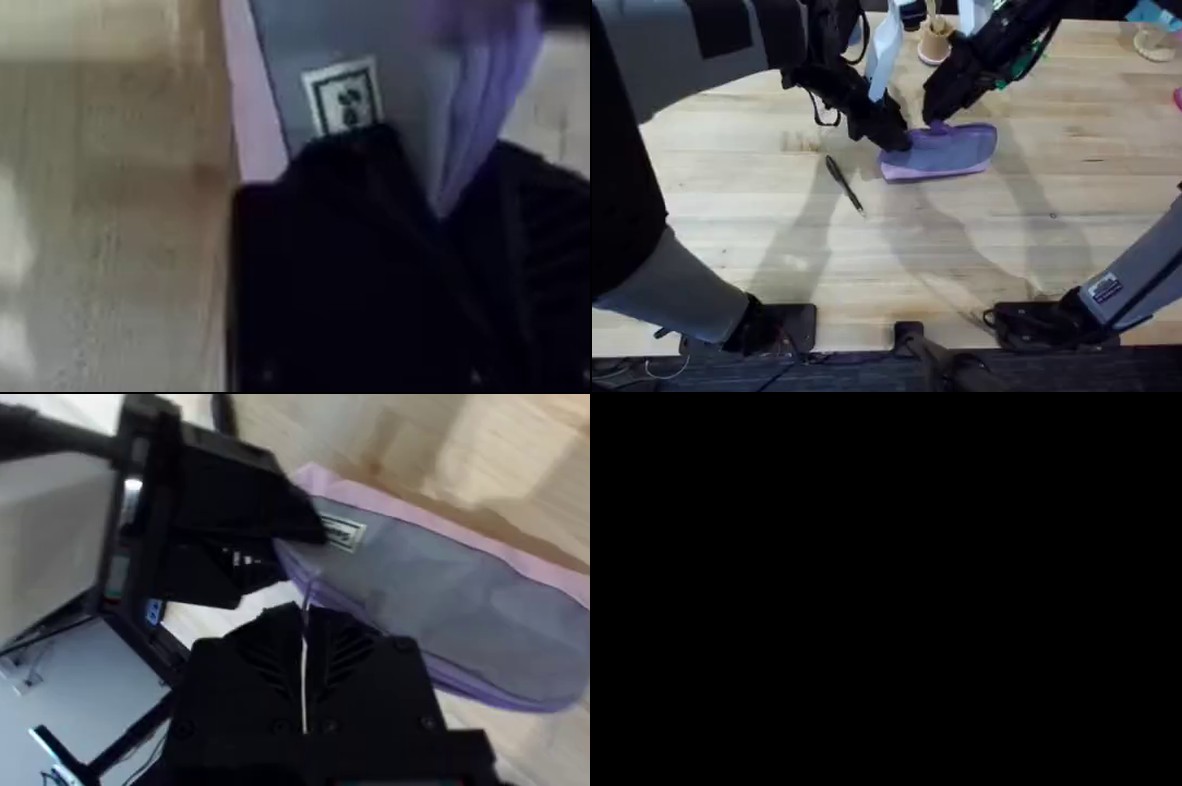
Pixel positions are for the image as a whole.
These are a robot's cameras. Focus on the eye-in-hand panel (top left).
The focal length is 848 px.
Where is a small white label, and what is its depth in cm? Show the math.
Pixel: (339, 96)
Opposite edges: (311, 104), (375, 88)
Apparent size = sqrt((375 - 311)**2 + (104 - 88)**2) = 66 px
Actual size ~ 1.4 cm
Distance = focal length * actual size / apparent size = 848 * 1.4 / 66 = 18.0 cm
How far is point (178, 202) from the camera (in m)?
0.27
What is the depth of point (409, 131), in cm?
15.5
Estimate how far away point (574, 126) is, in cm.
30.3
